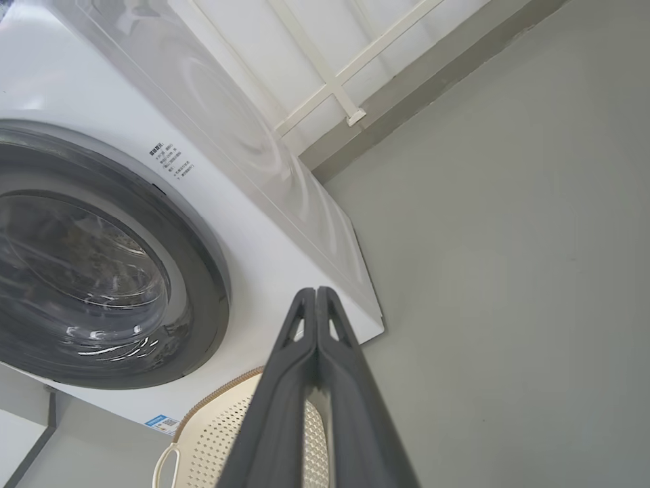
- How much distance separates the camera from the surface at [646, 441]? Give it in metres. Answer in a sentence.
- In this image, the depth of the surface at [646, 441] is roughly 0.33 m.
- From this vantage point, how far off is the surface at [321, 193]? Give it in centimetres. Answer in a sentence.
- The estimated depth of the surface at [321, 193] from the camera is 76 cm.
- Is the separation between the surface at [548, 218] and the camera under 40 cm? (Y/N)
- N
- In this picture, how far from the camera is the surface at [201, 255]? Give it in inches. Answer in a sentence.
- Relative to the camera, the surface at [201, 255] sits at a depth of 16 in.
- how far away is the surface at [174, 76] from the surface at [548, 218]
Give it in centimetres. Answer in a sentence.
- The vector from the surface at [548, 218] to the surface at [174, 76] has a length of 62 cm.
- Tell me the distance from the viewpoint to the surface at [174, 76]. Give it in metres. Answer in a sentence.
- Looking through the camera, the surface at [174, 76] is about 0.43 m away.
